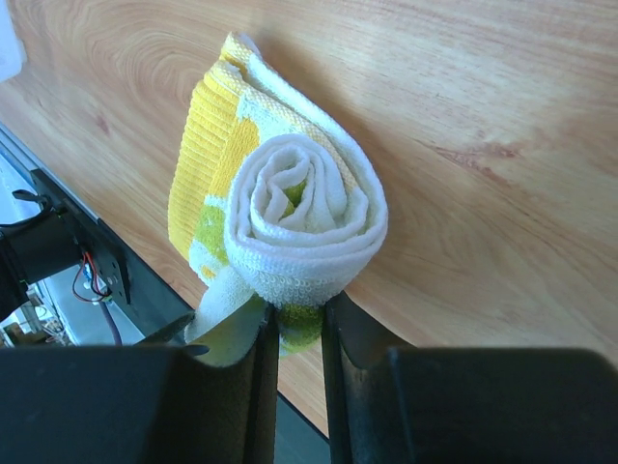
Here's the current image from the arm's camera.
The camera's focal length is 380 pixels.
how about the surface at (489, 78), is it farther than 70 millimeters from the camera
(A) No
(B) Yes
B
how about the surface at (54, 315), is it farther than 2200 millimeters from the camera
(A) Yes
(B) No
B
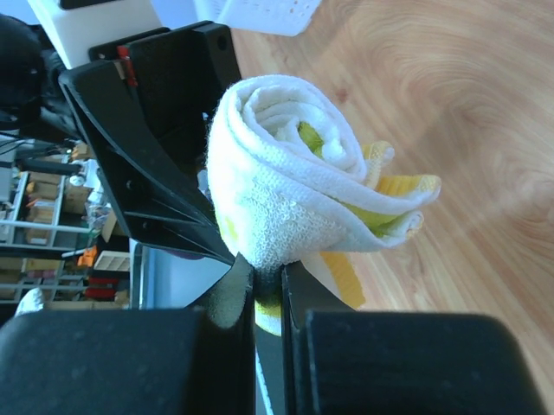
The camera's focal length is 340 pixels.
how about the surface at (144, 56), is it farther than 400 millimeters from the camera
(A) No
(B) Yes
A
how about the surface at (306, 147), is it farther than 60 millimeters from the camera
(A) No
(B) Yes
B
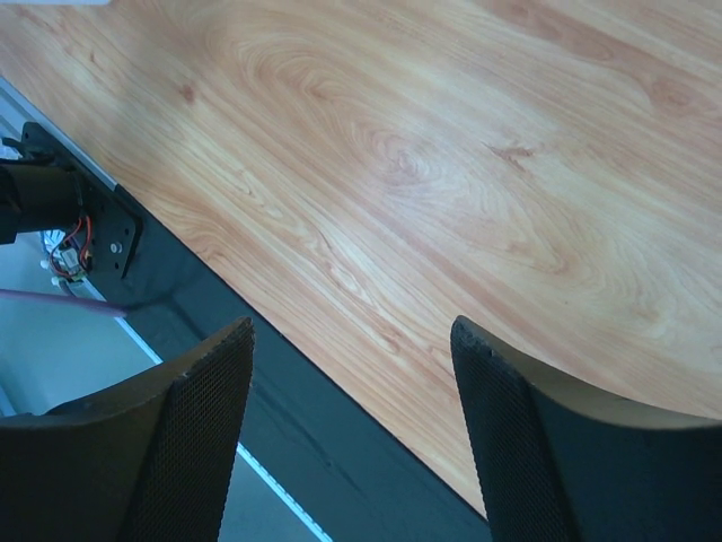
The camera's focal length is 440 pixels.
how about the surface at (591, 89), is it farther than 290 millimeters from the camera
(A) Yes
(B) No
B
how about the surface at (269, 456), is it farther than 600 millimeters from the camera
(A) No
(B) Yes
A
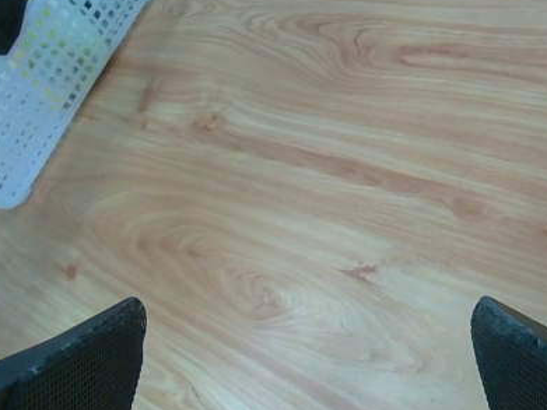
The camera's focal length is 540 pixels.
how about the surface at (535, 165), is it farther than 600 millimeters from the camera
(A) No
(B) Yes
A
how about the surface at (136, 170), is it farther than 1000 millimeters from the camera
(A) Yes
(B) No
B
